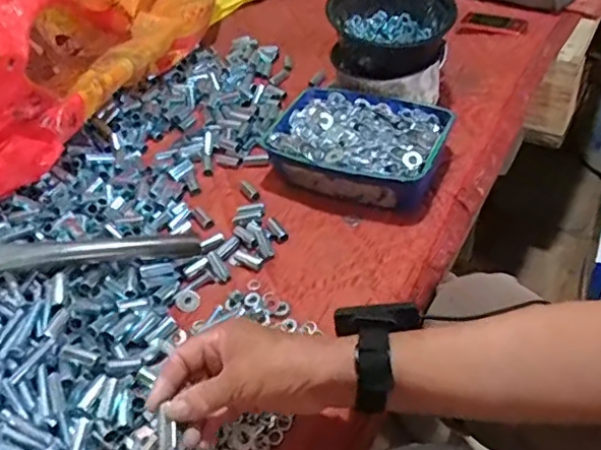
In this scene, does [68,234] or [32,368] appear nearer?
[32,368]

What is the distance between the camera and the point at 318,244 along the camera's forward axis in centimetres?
64.0

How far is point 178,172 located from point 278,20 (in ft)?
1.463

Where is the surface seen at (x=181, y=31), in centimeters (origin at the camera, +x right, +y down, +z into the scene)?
(-17.9, -29.2, 86.5)

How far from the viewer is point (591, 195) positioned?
4.035 feet

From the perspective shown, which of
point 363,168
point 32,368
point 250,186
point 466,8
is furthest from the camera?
point 466,8

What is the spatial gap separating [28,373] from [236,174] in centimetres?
32.8

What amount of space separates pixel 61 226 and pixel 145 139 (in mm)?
194

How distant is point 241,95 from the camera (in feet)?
2.745

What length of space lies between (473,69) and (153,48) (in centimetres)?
45.4

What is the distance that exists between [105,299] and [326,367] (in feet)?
0.895

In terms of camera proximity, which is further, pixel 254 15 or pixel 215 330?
pixel 254 15

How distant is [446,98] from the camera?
81.1 cm

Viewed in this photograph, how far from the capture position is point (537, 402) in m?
0.404

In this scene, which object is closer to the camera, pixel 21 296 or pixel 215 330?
pixel 215 330

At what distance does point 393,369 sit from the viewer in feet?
1.360

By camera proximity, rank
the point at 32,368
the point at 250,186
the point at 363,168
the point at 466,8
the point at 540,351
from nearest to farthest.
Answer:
the point at 540,351 < the point at 32,368 < the point at 363,168 < the point at 250,186 < the point at 466,8

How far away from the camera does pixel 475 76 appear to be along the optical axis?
805 mm

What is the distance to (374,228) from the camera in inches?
25.02

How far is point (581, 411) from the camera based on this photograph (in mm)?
395

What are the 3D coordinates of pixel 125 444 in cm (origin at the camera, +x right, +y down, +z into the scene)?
(-14.5, 18.2, 49.2)

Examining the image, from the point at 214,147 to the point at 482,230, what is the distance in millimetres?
1010

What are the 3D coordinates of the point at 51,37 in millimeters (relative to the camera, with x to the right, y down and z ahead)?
(-336, -255, 786)
